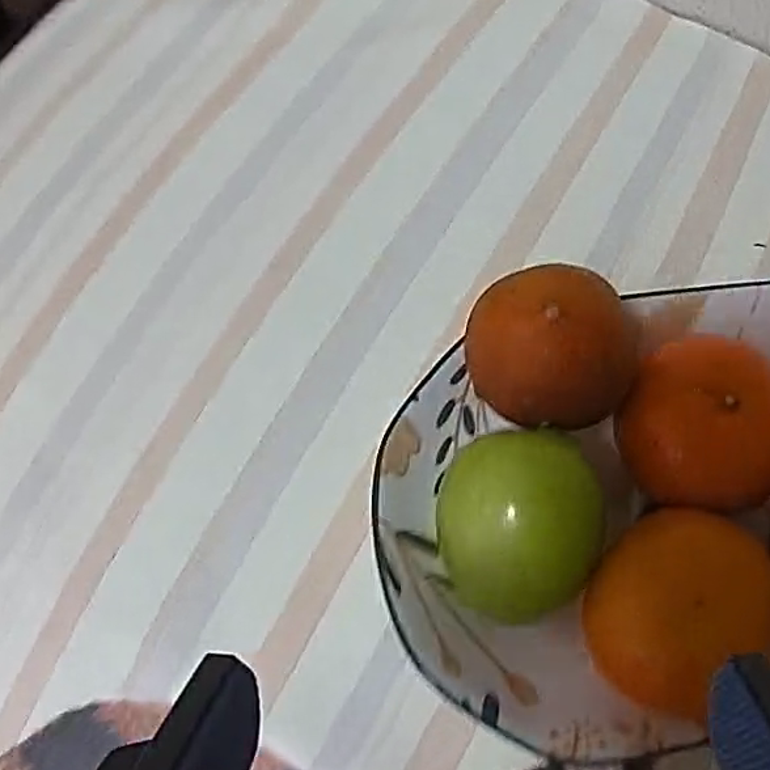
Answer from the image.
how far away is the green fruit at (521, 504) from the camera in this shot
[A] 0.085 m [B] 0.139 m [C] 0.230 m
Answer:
C
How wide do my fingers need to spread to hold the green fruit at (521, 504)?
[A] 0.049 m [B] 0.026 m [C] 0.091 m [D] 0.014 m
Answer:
A
